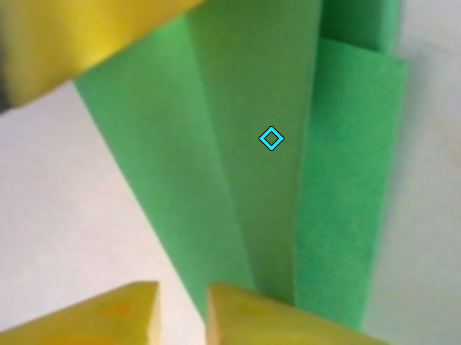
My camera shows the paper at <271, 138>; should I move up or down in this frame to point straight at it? Up.
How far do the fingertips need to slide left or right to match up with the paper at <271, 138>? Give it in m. Right: 0.015 metres.
